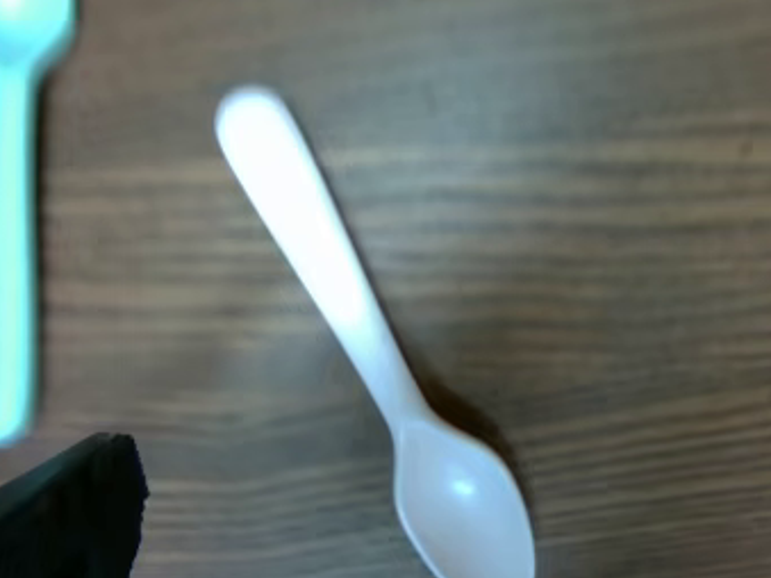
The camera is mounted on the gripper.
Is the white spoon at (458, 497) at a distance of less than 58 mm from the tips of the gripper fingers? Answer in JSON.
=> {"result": false}
